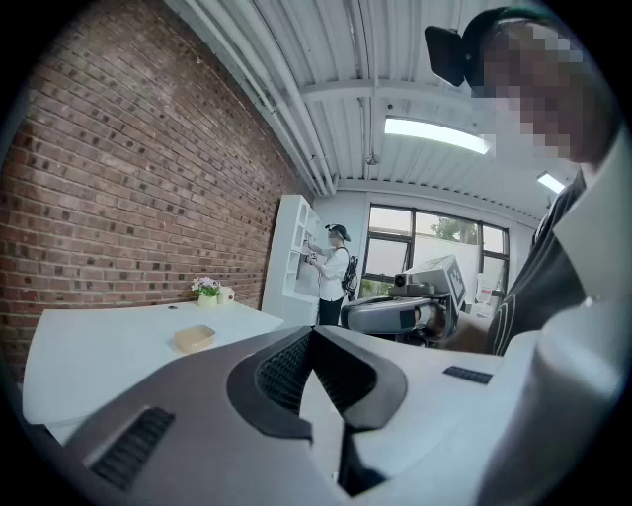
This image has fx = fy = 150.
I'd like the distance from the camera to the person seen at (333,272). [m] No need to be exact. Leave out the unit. 1.59
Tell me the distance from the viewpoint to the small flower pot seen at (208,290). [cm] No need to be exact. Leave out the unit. 84
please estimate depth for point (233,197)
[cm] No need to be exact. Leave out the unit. 112
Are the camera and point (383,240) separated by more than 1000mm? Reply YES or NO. YES.
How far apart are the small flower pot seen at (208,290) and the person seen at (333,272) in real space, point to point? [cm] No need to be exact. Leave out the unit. 117
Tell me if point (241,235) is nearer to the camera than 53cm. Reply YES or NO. NO.
